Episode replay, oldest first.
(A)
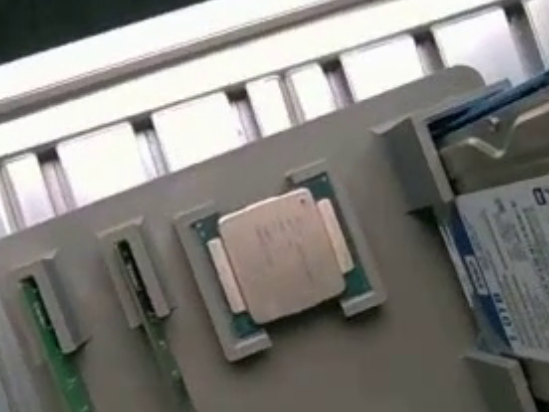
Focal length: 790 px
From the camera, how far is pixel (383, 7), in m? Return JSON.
{"estimate_m": 0.33}

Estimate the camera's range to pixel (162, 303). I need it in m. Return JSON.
{"estimate_m": 0.28}

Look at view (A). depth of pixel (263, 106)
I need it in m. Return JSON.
{"estimate_m": 0.32}

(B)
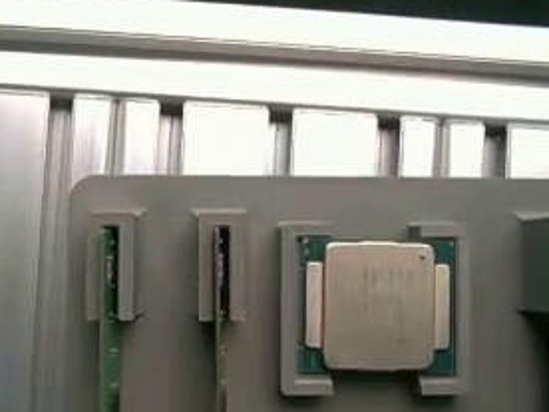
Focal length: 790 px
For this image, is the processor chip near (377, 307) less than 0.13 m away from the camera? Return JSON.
{"estimate": false}

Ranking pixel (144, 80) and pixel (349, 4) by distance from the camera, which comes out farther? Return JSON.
{"estimate": "pixel (349, 4)"}

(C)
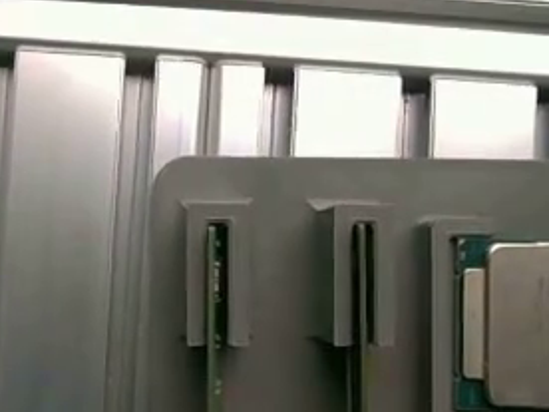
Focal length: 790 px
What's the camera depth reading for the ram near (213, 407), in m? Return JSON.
{"estimate_m": 0.19}

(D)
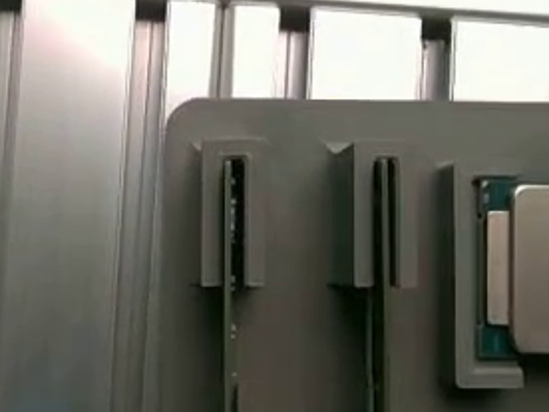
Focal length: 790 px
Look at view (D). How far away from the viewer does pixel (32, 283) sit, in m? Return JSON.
{"estimate_m": 0.21}

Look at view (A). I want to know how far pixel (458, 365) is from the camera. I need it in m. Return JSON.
{"estimate_m": 0.31}

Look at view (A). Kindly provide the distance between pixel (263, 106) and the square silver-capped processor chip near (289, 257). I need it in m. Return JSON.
{"estimate_m": 0.07}

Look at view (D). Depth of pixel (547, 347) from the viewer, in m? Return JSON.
{"estimate_m": 0.20}

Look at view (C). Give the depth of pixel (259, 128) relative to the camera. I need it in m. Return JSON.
{"estimate_m": 0.23}

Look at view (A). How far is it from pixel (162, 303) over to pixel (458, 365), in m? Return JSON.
{"estimate_m": 0.12}

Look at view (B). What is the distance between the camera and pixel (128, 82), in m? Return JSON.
{"estimate_m": 0.28}

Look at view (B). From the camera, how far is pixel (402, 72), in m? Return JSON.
{"estimate_m": 0.30}

